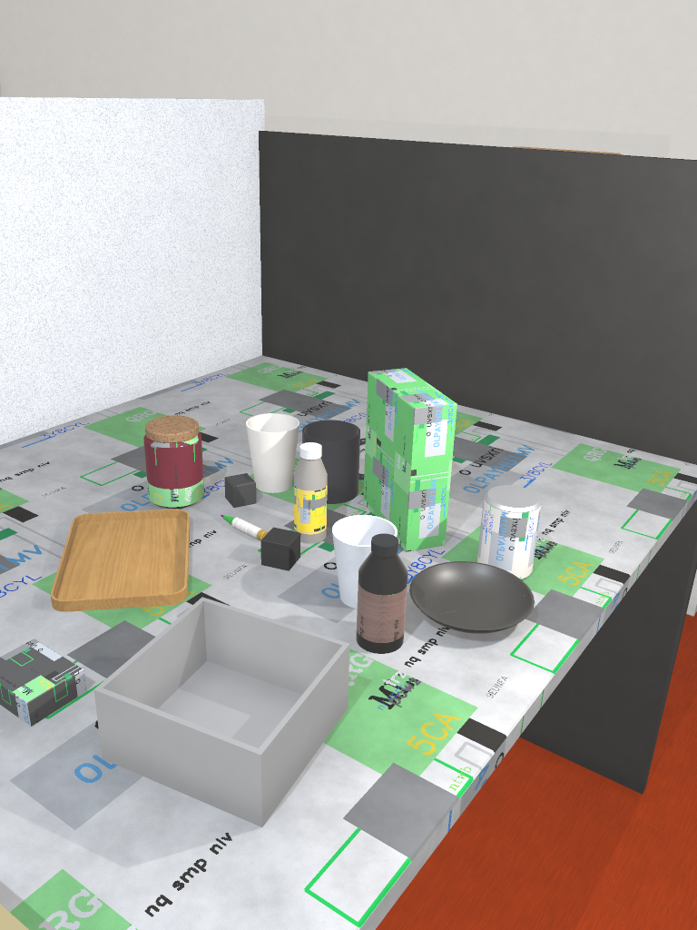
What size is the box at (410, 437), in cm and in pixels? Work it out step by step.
Real size ≈ 25.2 cm
Edge pixels: (406, 551), (413, 373)
Size in pixels = sqrt((413 - 406)^2 + (551 - 373)^2) = 178 px
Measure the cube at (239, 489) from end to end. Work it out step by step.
Real size ≈ 4.9 cm
Edge pixels: (239, 474), (241, 506)
Size in pixels = sqrt((241 - 239)^2 + (506 - 474)^2) = 32 px
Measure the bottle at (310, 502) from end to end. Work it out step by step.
Real size ≈ 14.6 cm
Edge pixels: (310, 442), (310, 543)
Size in pixels = 543 - 442 = 101 px
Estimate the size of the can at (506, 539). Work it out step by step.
Real size ≈ 11.0 cm
Edge pixels: (503, 569), (514, 486)
Size in pixels = sqrt((514 - 503)^2 + (569 - 486)^2) = 84 px
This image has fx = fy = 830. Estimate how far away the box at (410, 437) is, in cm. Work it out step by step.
Depth = focal length * real size / size in pixels = 830 * 25.2 / 178 = 117.5 cm
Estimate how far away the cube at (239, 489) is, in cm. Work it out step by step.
Depth = focal length * real size / size in pixels = 830 * 4.9 / 32 = 127.1 cm
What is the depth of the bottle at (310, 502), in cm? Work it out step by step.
Depth = focal length * real size / size in pixels = 830 * 14.6 / 101 = 120.0 cm
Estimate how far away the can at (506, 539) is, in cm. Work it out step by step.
Depth = focal length * real size / size in pixels = 830 * 11.0 / 84 = 108.7 cm
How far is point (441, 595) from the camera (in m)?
1.05
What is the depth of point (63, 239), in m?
1.45
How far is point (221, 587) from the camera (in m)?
1.07
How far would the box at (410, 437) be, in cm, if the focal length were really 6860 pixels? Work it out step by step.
Depth = focal length * real size / size in pixels = 6860 * 25.2 / 178 = 971.2 cm
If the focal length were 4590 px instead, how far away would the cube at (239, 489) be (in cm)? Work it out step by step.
Depth = focal length * real size / size in pixels = 4590 * 4.9 / 32 = 702.8 cm
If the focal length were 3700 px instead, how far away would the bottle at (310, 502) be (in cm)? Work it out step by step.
Depth = focal length * real size / size in pixels = 3700 * 14.6 / 101 = 534.9 cm
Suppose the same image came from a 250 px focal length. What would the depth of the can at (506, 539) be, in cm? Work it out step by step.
Depth = focal length * real size / size in pixels = 250 * 11.0 / 84 = 32.7 cm
